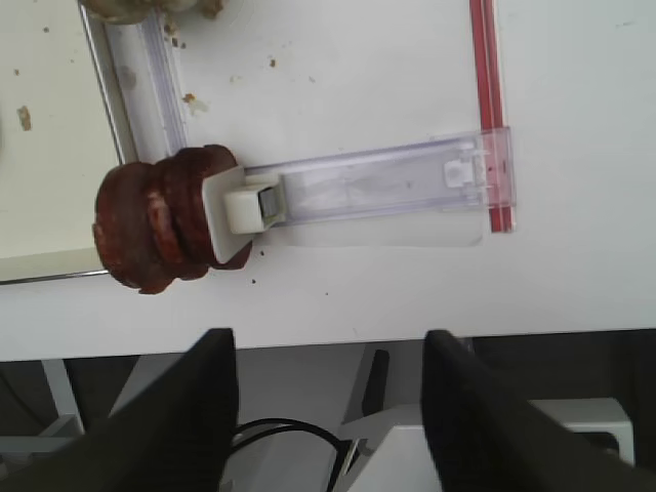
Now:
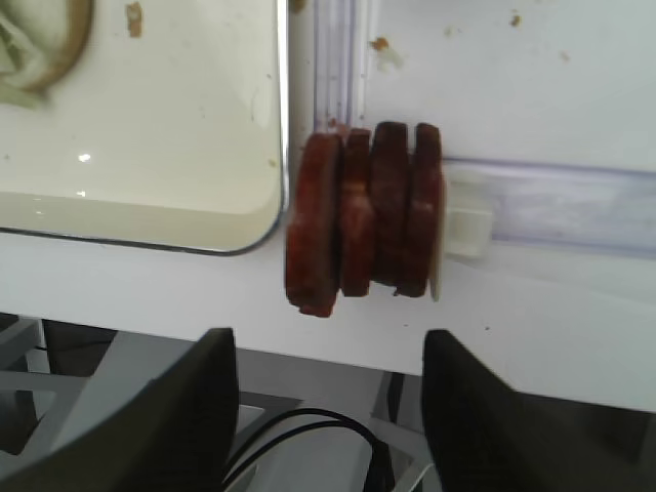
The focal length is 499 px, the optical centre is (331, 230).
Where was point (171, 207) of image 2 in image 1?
[78, 247]
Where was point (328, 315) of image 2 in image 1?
[161, 290]
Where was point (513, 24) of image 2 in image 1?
[272, 65]
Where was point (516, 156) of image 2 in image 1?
[303, 157]
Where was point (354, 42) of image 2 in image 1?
[172, 101]
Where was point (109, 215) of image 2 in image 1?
[32, 261]
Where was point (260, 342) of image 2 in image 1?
[167, 344]
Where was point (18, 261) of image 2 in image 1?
out of view
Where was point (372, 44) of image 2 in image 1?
[183, 99]
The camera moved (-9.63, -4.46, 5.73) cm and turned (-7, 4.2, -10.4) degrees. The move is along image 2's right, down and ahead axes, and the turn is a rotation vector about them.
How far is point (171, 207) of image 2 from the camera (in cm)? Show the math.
Match in image 1: (78, 247)
Lens distortion: small
Corrected for the turn = (78, 247) rotated by (7, -4.2, 10.4) degrees = (35, 134)
Parallax in x = 35 − 171 = -136 px
Pixels from centre = 35 − 331 = -296 px
Depth = (focal length × move right − pixels from centre × move ahead) / parallax = (499 × (-9.63) − (-296) × 5.73) / (-136) = (-4805.37 − (-1696.08)) / (-136) = -3109.29 / (-136) = 22.9 cm
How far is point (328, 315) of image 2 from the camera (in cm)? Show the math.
Match in image 1: (161, 290)
Lens distortion: small
Corrected for the turn = (161, 290) rotated by (7, -4.2, 10.4) degrees = (117, 194)
Parallax in x = 117 − 328 = -211 px
Pixels from centre = 117 − 331 = -214 px
Depth = (focal length × move right − pixels from centre × move ahead) / parallax = (499 × (-9.63) − (-214) × 5.73) / (-211) = (-4805.37 − (-1226.22)) / (-211) = -3579.15 / (-211) = 17.0 cm
